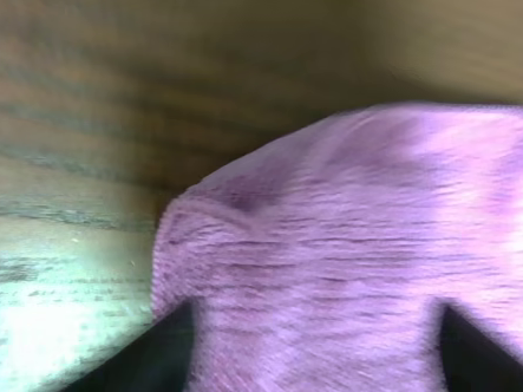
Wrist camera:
[INFO] sideways offset of the purple cloth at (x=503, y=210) from fingertips (inches): right 3.6
[INFO] fingers to the purple cloth forward along the gripper's pointing direction (inches): 3.5
